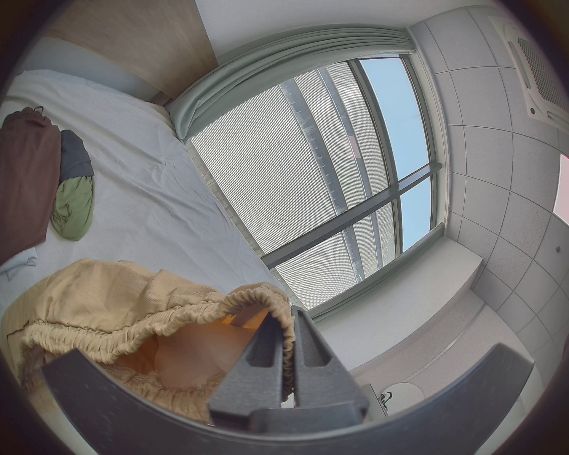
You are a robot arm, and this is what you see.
Prompt: Determine whether the spot at pixel (275, 224) or the spot at pixel (253, 129) is closer to the camera.
Response: The spot at pixel (253, 129)

Prompt: Tell me how far into the scene the spot at pixel (383, 139) sits, measured from the camera.
Response: 1.260 m

Prompt: Could you check which is nearer to the camera, the spot at pixel (251, 257) or the spot at pixel (170, 150)?
Response: The spot at pixel (170, 150)

Prompt: hey which is further back, the spot at pixel (359, 275) or the spot at pixel (337, 102)
Response: The spot at pixel (359, 275)

